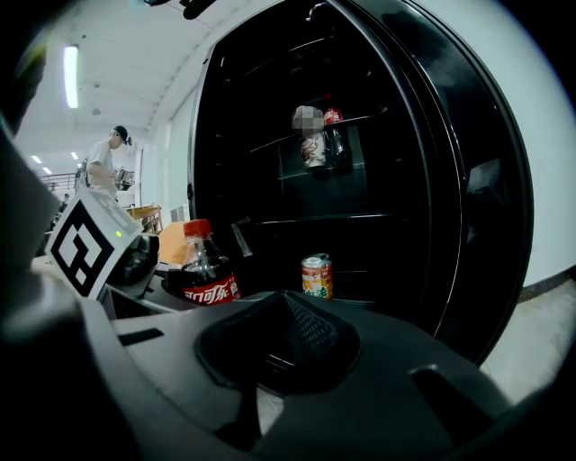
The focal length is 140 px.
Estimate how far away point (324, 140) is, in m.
0.343
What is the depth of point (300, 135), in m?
0.352
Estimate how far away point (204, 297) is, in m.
0.107
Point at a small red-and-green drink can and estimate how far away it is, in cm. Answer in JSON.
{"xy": [315, 276], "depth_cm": 24.9}
